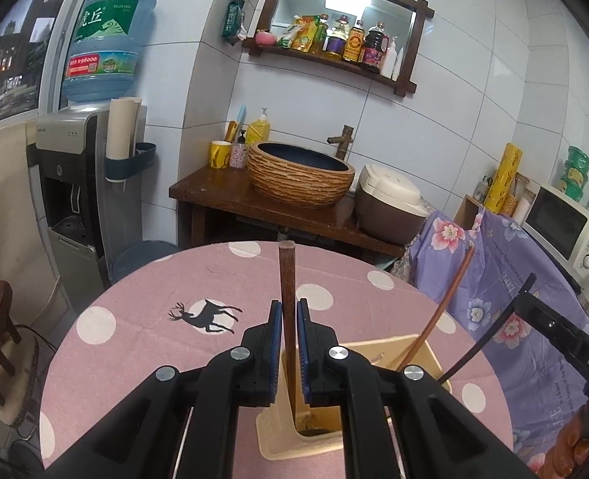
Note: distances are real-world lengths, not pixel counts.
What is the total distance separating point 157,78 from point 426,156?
3.858 ft

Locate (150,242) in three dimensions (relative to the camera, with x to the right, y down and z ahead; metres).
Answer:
(-0.557, 0.011, 0.824)

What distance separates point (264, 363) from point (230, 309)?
1.020ft

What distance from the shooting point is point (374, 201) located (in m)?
0.666

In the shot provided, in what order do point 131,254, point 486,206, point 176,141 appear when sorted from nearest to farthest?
point 176,141
point 131,254
point 486,206

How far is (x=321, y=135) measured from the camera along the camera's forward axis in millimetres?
1012

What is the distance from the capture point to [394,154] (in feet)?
3.353

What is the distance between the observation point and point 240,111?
937 millimetres

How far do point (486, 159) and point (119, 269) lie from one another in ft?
5.681

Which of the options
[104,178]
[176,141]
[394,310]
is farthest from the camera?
[176,141]

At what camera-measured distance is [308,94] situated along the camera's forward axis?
923mm

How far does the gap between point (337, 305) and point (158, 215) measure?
74.1 cm

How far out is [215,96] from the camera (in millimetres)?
794

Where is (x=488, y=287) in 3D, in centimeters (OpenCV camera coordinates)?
(80.2, 19.2, 74.9)

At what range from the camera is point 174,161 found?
0.712 m

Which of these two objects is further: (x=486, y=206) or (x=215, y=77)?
(x=486, y=206)

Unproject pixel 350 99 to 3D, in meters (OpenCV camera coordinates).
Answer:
(0.249, -0.613, 0.919)

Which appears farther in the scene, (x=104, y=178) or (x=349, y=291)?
(x=104, y=178)

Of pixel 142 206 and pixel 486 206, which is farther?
pixel 486 206

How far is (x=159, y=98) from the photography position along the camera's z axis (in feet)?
1.973

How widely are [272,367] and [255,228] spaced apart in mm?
900

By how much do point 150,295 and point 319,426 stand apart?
312 mm

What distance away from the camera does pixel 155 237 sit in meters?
0.865
